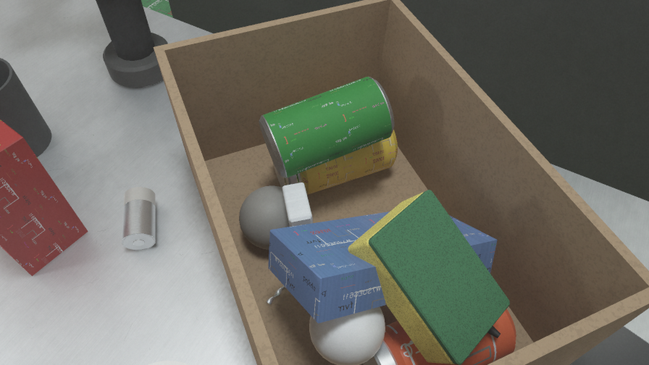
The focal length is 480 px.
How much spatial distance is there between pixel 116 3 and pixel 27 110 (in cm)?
16.6

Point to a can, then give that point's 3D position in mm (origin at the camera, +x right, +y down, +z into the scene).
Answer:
(327, 126), at (3, -53, 448)

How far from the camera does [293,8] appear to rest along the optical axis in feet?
3.250

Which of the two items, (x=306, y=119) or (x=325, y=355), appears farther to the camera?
(x=306, y=119)

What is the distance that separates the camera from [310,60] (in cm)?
53.5

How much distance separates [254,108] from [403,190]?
0.654 ft

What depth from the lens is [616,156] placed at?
862 millimetres

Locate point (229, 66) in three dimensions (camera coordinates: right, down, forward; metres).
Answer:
(-0.098, -0.121, 0.497)

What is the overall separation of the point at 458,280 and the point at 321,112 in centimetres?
19.7

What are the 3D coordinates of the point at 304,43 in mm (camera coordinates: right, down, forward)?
(-21, -150, 513)

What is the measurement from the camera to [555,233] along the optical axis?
0.385 m

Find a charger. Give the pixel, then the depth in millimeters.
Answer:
(297,203), 454 millimeters

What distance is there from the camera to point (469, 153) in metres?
0.466

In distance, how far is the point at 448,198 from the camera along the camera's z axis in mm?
530

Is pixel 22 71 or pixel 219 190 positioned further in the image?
pixel 22 71

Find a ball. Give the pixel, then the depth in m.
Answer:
(349, 337), 0.356 m

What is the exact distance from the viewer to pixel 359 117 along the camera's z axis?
45.4 centimetres

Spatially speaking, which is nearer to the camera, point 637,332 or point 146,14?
point 637,332

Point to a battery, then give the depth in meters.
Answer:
(139, 219), 0.500 meters

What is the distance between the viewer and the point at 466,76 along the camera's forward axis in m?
0.442

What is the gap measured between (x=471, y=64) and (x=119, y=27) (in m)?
0.593
